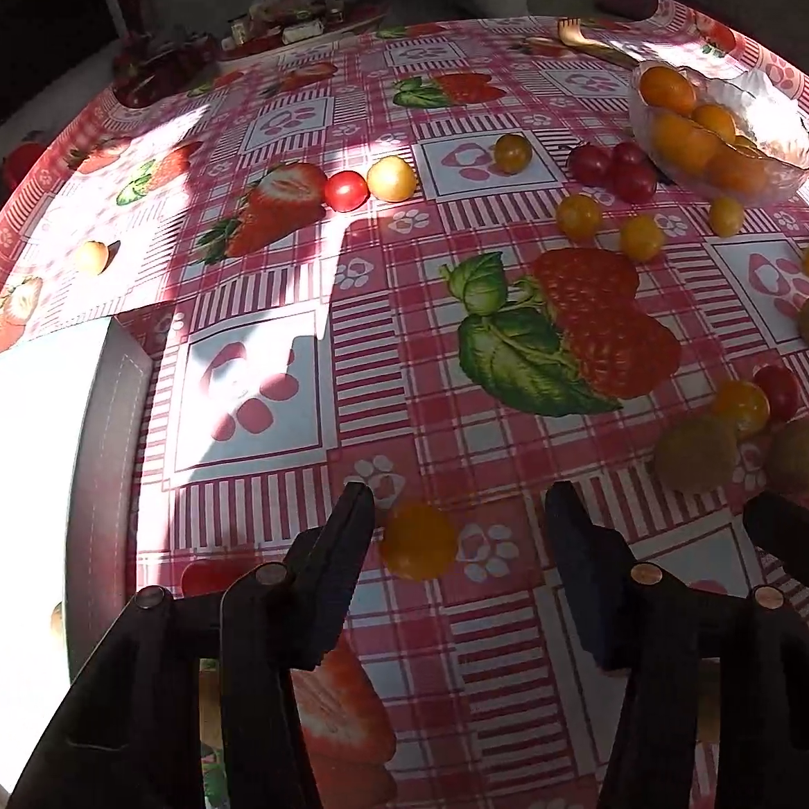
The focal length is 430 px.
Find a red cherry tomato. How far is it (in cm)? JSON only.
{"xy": [344, 190], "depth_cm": 18.9}
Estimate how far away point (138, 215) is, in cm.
23.2
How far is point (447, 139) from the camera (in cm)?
23.4
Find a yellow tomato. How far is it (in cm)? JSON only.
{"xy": [417, 547], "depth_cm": 11.4}
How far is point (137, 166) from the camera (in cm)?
28.3
